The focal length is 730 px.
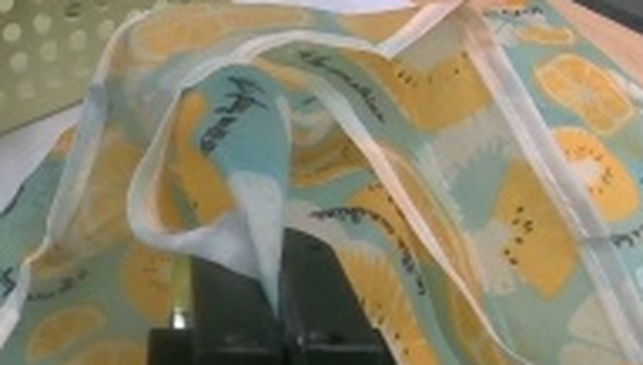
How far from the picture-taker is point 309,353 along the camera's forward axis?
0.076 metres

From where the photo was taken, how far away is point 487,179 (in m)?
0.228

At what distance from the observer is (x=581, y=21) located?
1.513 feet

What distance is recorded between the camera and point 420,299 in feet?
0.610

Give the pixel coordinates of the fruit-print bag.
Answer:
(517,199)

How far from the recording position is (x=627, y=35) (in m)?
0.456

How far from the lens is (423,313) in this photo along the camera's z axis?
0.186m

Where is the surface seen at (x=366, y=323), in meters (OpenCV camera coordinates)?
(0.005, 0.016, 0.084)

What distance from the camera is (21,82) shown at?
332mm

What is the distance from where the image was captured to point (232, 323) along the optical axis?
0.277 ft
